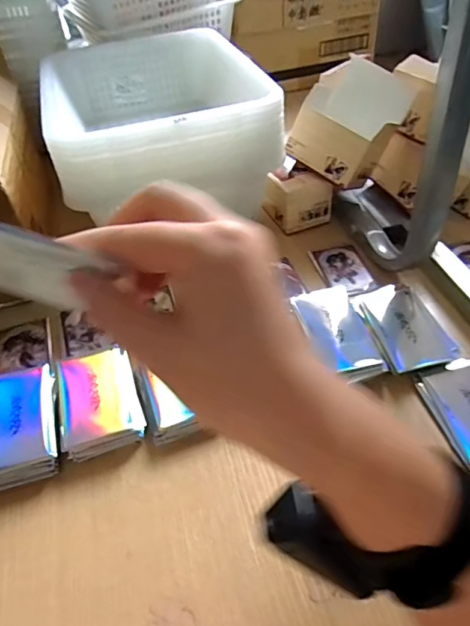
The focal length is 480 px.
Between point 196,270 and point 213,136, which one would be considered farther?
point 213,136

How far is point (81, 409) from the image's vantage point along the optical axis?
429mm

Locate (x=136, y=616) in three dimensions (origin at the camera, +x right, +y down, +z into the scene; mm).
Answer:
(-68, 209, 333)

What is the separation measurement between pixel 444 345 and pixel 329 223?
25.1 centimetres

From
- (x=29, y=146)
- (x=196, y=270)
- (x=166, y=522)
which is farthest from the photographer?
(x=29, y=146)

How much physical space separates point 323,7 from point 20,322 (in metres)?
0.812

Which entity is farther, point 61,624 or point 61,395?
point 61,395

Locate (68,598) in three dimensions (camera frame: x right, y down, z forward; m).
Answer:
(-0.120, 0.205, 0.346)

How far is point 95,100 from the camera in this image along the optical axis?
76.8 cm

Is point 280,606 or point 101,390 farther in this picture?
point 101,390

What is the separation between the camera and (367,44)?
99.2 centimetres

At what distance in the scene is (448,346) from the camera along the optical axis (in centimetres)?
46.6

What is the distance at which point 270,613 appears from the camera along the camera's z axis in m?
0.327

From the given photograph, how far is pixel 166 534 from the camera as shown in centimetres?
36.9

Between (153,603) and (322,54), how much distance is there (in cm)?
100.2

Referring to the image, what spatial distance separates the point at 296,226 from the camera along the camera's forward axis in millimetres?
641

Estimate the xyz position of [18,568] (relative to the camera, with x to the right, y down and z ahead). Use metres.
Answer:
(-0.163, 0.193, 0.364)

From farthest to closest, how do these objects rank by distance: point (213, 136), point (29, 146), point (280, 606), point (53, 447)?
point (29, 146) > point (213, 136) > point (53, 447) > point (280, 606)

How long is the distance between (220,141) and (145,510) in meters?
0.373

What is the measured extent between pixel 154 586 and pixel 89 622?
0.159 feet

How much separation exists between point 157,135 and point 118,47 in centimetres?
33.3

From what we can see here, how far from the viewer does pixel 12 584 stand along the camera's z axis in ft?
1.170

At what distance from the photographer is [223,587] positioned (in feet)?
1.117
